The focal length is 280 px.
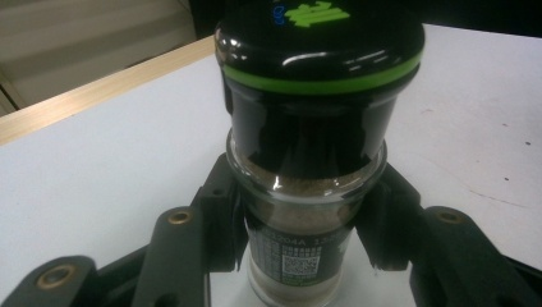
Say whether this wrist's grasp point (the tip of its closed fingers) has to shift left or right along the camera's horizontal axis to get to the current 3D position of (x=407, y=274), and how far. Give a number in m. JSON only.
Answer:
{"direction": "right", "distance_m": 0.052}

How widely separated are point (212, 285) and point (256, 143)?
3.83 inches

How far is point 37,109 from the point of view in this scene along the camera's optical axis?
0.289 metres

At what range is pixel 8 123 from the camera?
10.62 inches

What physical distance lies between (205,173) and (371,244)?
0.125 metres

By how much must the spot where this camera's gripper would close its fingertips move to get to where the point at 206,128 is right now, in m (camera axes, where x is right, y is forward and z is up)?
(-0.060, 0.101, 0.027)

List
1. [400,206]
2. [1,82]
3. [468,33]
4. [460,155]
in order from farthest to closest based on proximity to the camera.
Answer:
[1,82], [468,33], [460,155], [400,206]

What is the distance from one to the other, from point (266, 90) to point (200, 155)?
15.8cm

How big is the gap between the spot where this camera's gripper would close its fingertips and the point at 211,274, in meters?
0.060

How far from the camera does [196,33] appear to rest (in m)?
1.507

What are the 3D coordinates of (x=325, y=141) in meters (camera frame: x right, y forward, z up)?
(0.009, 0.047, 0.002)

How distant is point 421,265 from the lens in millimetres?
61

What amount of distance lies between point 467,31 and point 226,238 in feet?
1.406

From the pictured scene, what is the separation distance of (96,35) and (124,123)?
1270 mm

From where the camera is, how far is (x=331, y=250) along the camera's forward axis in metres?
0.072

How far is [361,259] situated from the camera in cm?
13.1

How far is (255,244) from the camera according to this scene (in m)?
0.079

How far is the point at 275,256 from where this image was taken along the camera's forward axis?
7.4 cm

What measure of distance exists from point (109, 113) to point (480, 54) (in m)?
0.380

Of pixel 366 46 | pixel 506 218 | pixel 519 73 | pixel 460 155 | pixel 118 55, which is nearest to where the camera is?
pixel 366 46

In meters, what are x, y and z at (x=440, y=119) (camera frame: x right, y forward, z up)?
(0.131, 0.213, 0.026)

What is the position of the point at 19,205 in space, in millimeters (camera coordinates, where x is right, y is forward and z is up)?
(-148, 163, -30)

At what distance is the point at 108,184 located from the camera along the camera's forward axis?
0.567 ft

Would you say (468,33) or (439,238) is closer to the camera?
(439,238)

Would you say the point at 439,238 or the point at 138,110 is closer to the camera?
the point at 439,238

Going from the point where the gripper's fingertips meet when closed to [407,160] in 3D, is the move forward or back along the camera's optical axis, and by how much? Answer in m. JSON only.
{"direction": "forward", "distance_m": 0.067}

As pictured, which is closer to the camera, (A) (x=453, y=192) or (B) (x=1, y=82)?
(A) (x=453, y=192)
